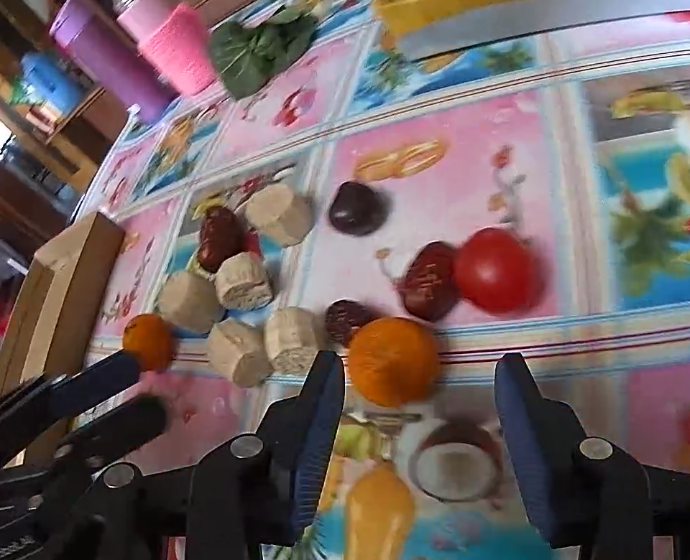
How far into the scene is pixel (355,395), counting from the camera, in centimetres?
Approximately 17.7cm.
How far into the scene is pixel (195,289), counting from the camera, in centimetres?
Approximately 23.2cm.
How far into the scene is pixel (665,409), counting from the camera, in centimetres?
Approximately 10.8cm.
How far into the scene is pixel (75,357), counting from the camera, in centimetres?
Approximately 32.6cm.
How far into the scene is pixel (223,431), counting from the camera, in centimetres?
Approximately 20.8cm.
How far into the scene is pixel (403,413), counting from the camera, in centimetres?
Approximately 16.2cm.
